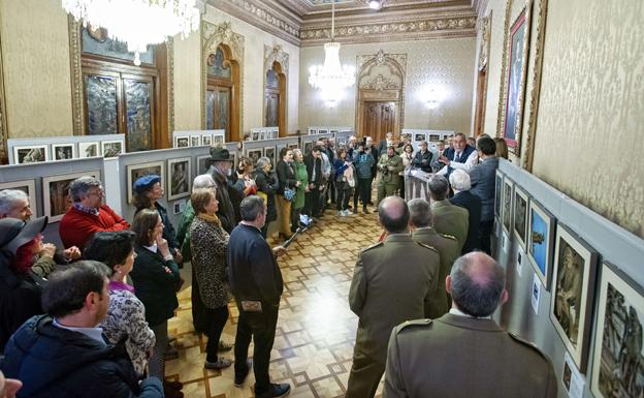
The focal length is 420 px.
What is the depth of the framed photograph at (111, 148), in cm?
740.2
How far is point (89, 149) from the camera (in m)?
6.945
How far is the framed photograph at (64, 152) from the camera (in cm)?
659.4
